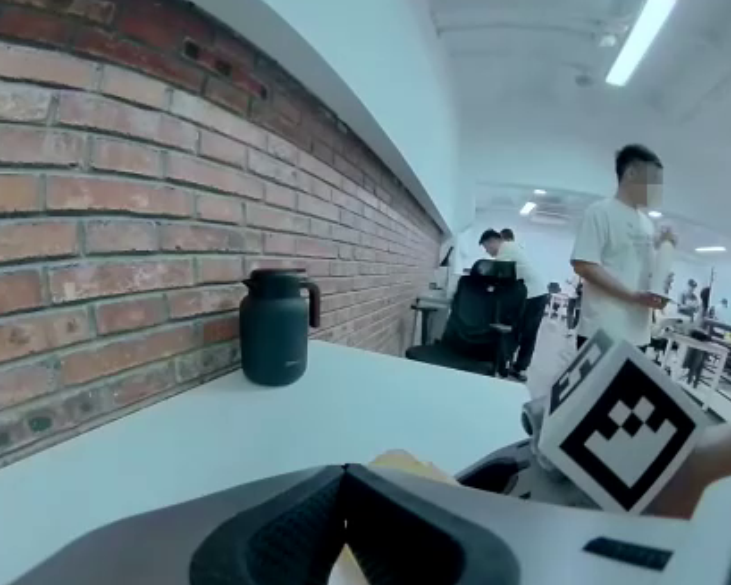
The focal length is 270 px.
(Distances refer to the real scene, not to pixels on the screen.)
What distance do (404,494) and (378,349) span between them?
4.535 feet

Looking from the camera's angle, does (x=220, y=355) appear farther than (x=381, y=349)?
No

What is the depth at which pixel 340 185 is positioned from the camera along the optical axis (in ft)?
2.873

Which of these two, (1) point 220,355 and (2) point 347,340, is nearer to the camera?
(1) point 220,355

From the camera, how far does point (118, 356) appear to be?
0.296m

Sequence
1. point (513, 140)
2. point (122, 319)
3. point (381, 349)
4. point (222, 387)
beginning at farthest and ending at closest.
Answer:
point (513, 140) > point (381, 349) > point (222, 387) > point (122, 319)

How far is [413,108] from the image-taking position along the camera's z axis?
1107 mm

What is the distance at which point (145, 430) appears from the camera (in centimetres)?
27.6

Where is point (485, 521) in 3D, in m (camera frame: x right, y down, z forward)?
(0.035, 0.062, 0.055)

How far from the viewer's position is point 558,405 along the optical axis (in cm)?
11.6

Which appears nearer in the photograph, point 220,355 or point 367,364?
point 220,355

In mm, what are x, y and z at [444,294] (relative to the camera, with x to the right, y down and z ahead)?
(609, 5, 2074)

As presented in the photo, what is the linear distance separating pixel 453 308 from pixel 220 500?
1.989 metres

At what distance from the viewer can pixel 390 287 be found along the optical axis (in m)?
1.497

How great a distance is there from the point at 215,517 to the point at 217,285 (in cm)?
48.6

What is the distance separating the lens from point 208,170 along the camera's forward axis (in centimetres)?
42.8

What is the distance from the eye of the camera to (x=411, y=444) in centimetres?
33.2

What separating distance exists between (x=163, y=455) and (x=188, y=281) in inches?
11.20

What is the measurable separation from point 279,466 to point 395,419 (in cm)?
19.7

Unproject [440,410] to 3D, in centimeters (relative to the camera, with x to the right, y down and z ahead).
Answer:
(13.3, 20.0, 42.8)

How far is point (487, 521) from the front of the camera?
5.6 centimetres

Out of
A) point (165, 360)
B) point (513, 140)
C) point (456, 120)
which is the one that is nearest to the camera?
point (165, 360)

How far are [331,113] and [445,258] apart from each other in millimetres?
2489
